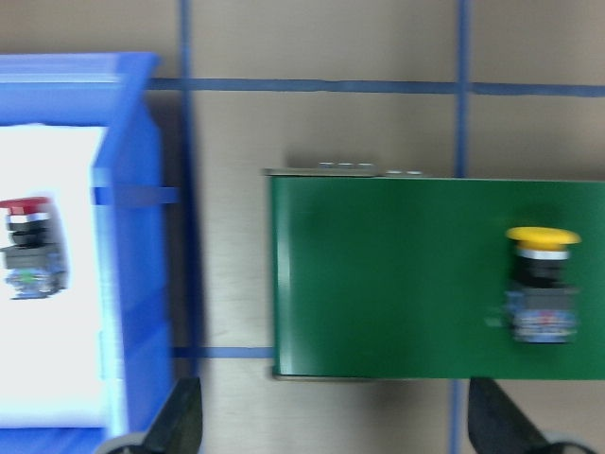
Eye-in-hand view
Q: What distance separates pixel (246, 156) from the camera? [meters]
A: 0.380 metres
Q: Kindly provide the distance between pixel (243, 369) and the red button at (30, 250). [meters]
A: 0.202 metres
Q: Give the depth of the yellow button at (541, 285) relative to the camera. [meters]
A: 0.310 metres
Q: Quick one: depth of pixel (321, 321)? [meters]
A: 0.328 metres
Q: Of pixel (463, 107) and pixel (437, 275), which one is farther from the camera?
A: Pixel (463, 107)
